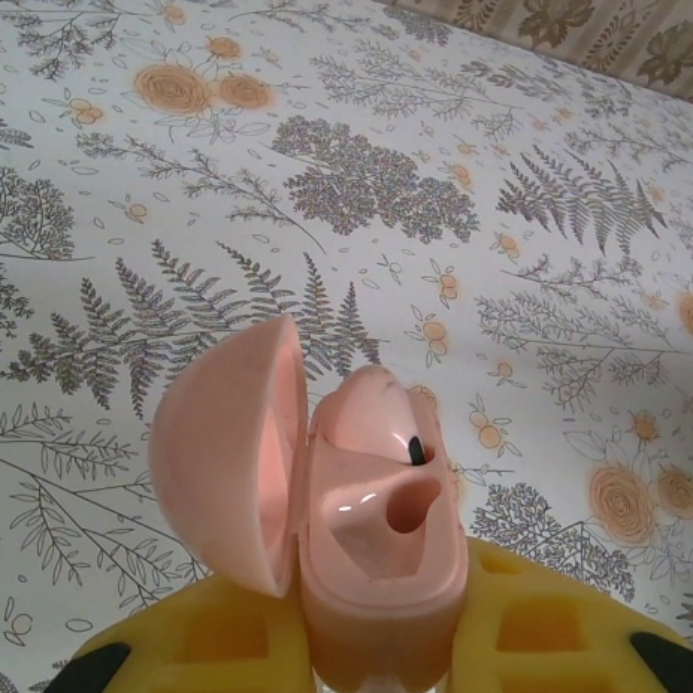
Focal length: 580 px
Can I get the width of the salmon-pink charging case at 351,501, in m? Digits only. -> 0.044
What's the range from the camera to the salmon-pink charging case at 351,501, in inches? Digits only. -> 3.0
